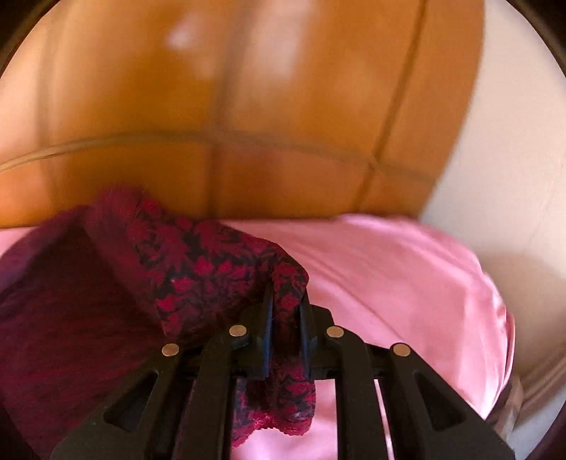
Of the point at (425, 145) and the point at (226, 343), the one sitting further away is the point at (425, 145).
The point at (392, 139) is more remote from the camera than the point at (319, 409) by 0.283 meters.
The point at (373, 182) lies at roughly 0.528 meters from the camera.
